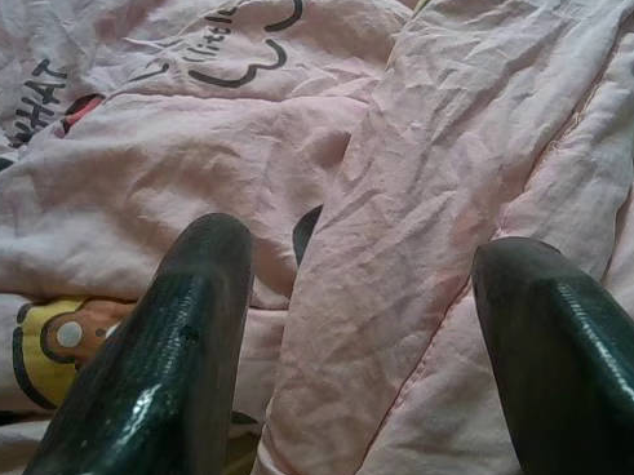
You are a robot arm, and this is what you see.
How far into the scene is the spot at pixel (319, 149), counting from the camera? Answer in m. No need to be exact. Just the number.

0.24

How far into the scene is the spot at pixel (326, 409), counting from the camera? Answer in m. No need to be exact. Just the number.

0.19

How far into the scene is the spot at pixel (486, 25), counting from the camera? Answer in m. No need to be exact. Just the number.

0.24

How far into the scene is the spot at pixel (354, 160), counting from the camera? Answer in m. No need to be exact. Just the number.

0.23

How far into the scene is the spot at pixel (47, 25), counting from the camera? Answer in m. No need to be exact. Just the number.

0.35

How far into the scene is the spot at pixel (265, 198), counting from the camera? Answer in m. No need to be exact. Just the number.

0.23

